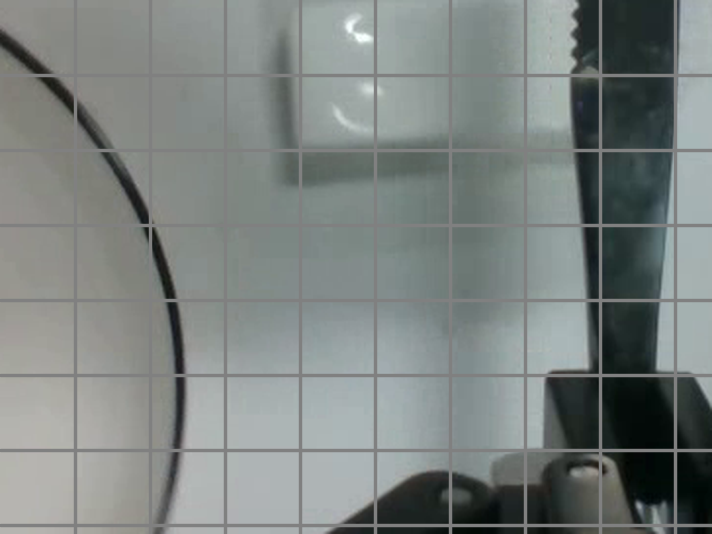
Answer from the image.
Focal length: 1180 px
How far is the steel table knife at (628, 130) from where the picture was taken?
17.0 centimeters
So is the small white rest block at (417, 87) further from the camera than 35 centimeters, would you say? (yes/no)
no
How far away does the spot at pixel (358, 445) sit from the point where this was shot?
25.7 centimeters
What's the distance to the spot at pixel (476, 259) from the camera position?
25.5 centimeters
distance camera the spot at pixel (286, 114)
25.4 centimeters
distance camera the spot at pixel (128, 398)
25.4 centimeters
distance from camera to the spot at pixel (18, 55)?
23.0 centimeters
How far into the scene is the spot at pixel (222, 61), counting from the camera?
25.4 centimeters
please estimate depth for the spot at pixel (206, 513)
25.7 centimeters
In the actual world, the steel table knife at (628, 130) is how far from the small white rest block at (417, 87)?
7.5 centimeters
